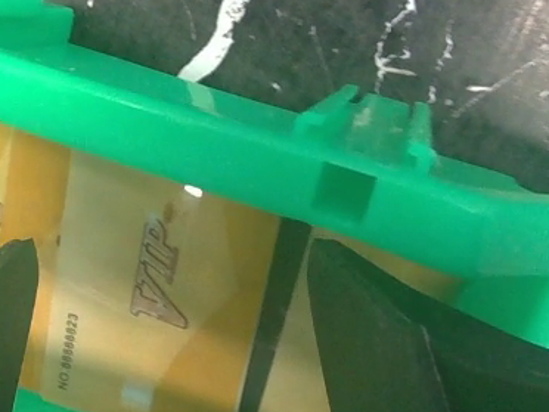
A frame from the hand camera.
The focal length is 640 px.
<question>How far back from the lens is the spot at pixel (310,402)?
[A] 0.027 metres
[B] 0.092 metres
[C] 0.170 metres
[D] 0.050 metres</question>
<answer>C</answer>
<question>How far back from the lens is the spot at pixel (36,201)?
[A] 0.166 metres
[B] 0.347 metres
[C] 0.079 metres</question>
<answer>A</answer>
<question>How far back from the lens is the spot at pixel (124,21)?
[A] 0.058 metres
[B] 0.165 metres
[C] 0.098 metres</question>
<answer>B</answer>
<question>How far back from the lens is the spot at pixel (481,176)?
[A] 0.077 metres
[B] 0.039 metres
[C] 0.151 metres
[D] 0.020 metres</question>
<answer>C</answer>
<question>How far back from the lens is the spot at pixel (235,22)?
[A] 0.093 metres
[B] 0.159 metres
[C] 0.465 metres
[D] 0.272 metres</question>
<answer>B</answer>
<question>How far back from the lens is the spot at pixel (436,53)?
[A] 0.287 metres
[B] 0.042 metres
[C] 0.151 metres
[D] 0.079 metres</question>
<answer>C</answer>
